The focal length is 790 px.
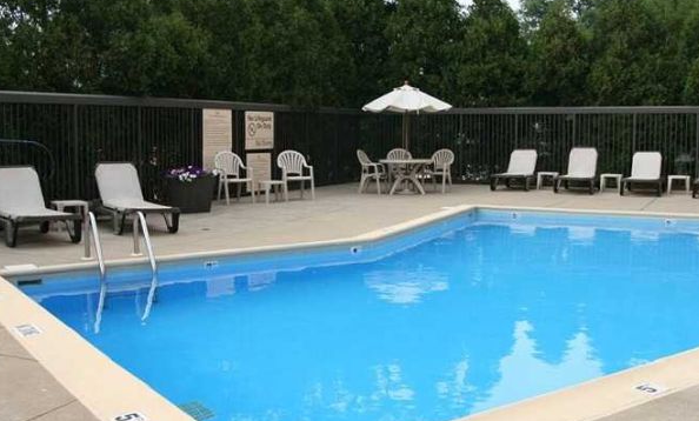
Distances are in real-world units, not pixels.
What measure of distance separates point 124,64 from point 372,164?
522 cm

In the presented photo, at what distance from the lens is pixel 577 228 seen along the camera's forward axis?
1140cm

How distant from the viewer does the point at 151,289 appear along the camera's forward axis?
7147mm

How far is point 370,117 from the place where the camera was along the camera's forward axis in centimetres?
1799

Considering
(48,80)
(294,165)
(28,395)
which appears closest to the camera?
(28,395)

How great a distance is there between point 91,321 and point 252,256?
2.27 m

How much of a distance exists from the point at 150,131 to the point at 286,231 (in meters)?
3.57

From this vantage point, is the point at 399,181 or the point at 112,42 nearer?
the point at 112,42

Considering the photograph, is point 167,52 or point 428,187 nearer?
point 167,52

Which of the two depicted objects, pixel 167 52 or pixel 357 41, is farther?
pixel 357 41

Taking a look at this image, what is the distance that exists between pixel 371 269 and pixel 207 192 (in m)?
4.05

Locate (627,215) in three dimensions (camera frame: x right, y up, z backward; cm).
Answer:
(415, -8, -1163)

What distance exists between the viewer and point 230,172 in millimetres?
13351

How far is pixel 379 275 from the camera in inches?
321

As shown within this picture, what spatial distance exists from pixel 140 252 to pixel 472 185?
1059cm

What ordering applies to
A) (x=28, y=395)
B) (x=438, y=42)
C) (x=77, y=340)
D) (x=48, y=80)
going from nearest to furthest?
1. (x=28, y=395)
2. (x=77, y=340)
3. (x=48, y=80)
4. (x=438, y=42)

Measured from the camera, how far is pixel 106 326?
6049 mm

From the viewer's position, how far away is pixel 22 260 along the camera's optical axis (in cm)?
750

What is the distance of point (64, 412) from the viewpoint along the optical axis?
3451mm

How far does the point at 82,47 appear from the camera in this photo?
11660 mm

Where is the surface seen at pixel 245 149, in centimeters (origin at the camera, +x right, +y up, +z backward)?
(-186, 108, -1406)

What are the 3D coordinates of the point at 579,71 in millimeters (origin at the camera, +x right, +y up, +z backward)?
(5125, 3107, -17343)

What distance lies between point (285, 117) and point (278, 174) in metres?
1.12
